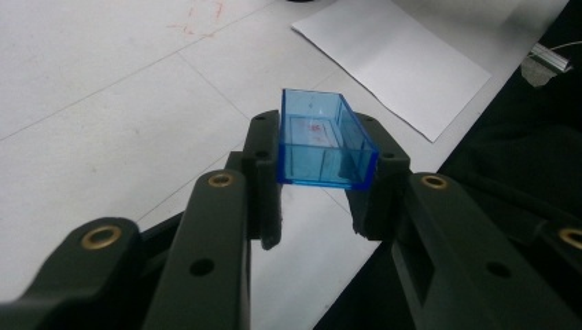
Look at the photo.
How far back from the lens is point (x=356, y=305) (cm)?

Roughly 16.5 cm

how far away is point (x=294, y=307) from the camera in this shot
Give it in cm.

Roughly 15.8 cm

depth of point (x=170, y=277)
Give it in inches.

Roughly 2.0 in

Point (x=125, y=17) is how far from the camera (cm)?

Roughly 23.2 cm

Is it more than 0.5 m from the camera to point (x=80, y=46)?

No

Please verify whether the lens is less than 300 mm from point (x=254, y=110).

Yes

